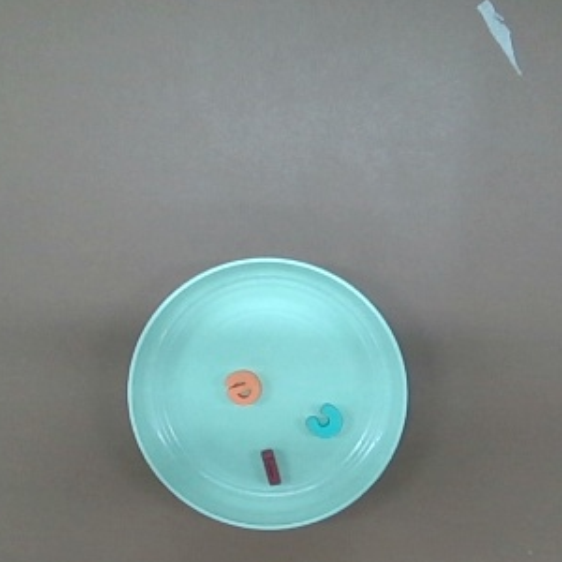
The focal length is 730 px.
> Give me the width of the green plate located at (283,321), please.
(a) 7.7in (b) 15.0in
a
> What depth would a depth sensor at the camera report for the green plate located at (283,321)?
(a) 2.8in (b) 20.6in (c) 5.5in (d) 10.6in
b
